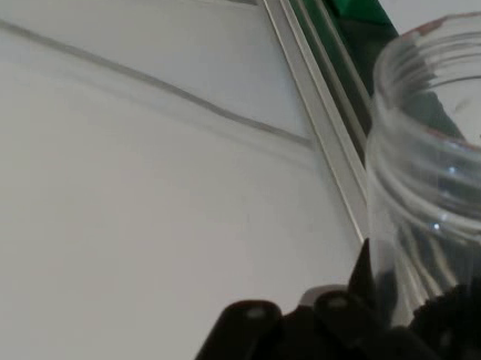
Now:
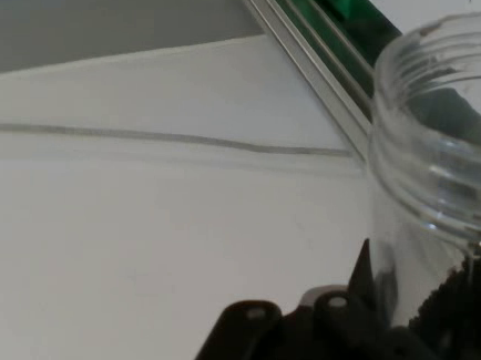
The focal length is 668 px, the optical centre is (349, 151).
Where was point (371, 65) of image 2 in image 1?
[355, 64]
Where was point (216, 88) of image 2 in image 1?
[195, 41]
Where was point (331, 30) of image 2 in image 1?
[325, 21]
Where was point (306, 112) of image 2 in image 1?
[277, 92]
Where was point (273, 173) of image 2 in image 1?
[230, 140]
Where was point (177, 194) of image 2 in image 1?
[129, 132]
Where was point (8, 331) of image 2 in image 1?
out of view
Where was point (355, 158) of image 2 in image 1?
[313, 150]
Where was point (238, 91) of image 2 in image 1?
[216, 51]
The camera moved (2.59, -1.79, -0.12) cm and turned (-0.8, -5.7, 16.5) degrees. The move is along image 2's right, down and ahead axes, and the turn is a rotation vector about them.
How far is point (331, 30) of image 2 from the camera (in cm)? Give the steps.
Same point in image 1: (325, 21)
Lens distortion: small
Without the rotation = (325, 21) rotated by (0.8, 5.7, -16.5) degrees = (353, 14)
Disparity in x = 353 − 331 = 22 px
Pixels from centre = 353 − 349 = 4 px
Depth = (focal length × move right − pixels from centre × move ahead) / disparity = (668 × 2.59 − 4 × (-0.12)) / 22 = (1730.12 − (-0.48)) / 22 = 1730.6 / 22 = 78.7 cm
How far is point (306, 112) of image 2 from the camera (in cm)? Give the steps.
Same point in image 1: (277, 92)
Lens distortion: small
Without the rotation = (277, 92) rotated by (0.8, 5.7, -16.5) degrees = (328, 96)
Disparity in x = 328 − 306 = 22 px
Pixels from centre = 328 − 349 = -21 px
Depth = (focal length × move right − pixels from centre × move ahead) / disparity = (668 × 2.59 − (-21) × (-0.12)) / 22 = (1730.12 − 2.52) / 22 = 1727.6 / 22 = 78.5 cm
